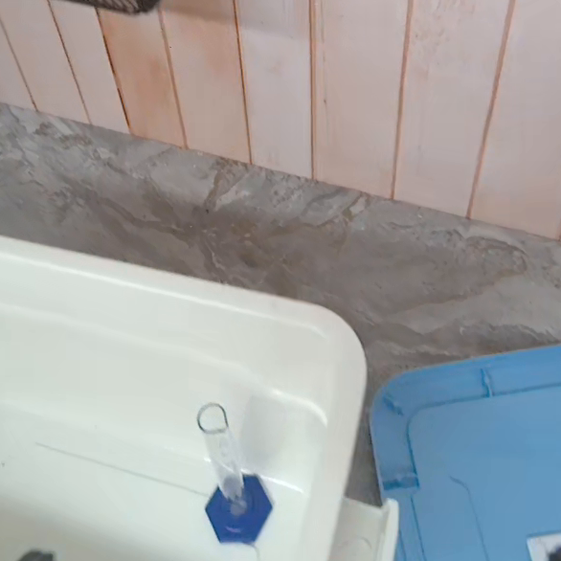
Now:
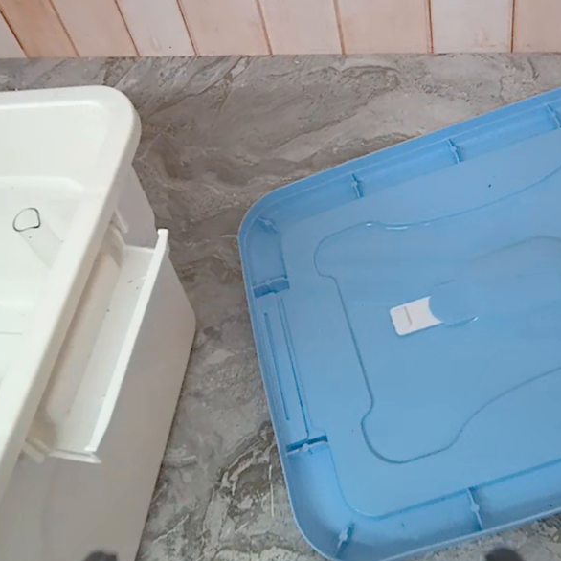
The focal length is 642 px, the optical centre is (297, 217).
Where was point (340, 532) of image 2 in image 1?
out of view
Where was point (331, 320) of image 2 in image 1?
[464, 535]
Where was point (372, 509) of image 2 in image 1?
out of view
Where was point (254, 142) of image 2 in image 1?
[376, 299]
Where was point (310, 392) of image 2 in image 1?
out of view
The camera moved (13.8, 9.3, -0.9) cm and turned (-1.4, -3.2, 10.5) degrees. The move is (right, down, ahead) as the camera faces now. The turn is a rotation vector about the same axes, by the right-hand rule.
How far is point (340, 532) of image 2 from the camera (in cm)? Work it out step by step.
Same point in image 1: out of view, so can't triangulate
Depth ≈ 34.0 cm
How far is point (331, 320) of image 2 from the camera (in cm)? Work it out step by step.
Same point in image 1: (464, 535)
Lens distortion: small, but non-square pixels can throw off triangulation
Depth ≈ 41.1 cm
